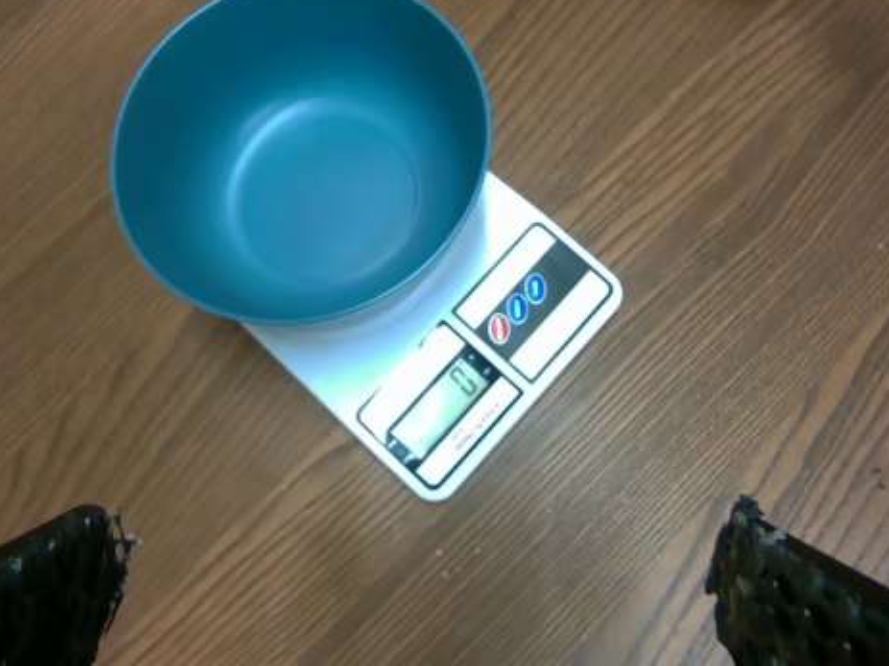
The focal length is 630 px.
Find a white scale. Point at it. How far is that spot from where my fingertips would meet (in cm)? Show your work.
Where the fingertips would meet: at (416, 542), depth: about 9.5 cm
White scale: at (431, 367), depth: about 31.8 cm
Forward = object depth - fingertip depth = 31.8 - 9.5 = 22.3 cm
Right of the fingertips: about 0.5 cm
Down from the fingertips: about -1.1 cm
Total distance = sqrt(forward^2 + right^2 + down^2) = sqrt(22.3^2 + 0.5^2 + (-1.1)^2) = 22.3 cm
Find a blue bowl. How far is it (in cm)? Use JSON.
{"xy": [302, 141], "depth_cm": 33.3}
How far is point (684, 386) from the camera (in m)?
0.32
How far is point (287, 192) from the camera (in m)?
0.33
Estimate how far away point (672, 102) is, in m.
0.36
